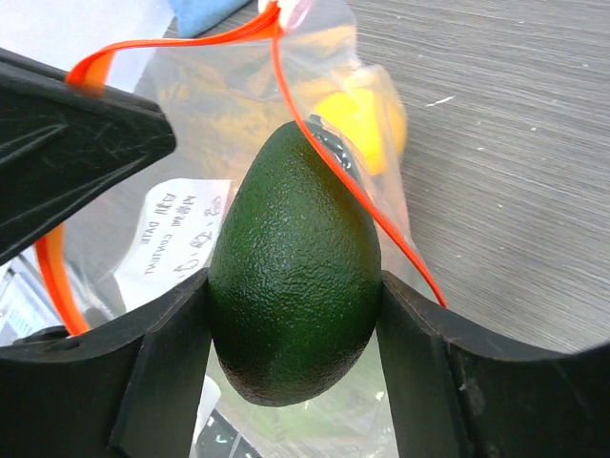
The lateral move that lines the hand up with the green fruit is 1 mm to the right.
